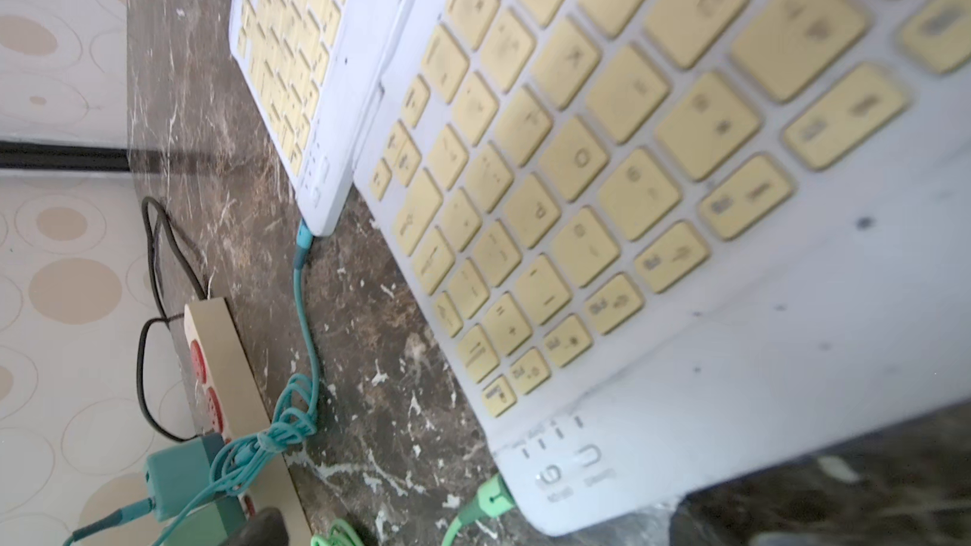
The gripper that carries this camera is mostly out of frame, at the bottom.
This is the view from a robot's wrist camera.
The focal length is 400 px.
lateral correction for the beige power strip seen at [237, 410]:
Left
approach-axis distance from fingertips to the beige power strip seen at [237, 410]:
7.3 in
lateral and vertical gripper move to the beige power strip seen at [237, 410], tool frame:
7.7 in to the left, 5.2 in down
